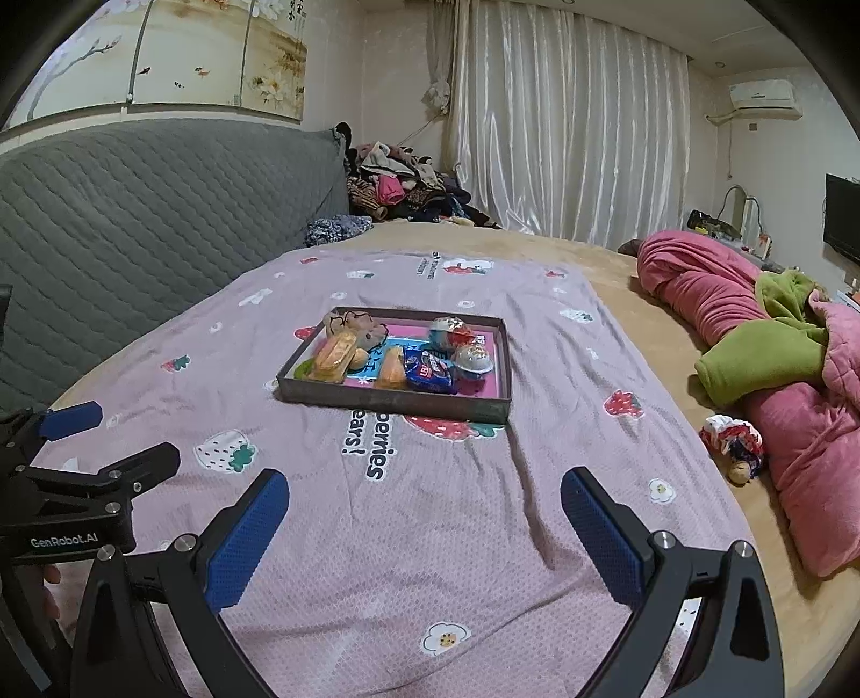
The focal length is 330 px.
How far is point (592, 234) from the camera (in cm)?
235.4
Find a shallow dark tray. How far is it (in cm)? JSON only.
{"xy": [393, 401], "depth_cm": 39.6}
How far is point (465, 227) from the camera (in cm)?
156.2
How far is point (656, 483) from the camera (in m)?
0.275
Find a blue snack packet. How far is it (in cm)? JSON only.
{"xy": [428, 373], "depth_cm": 40.8}
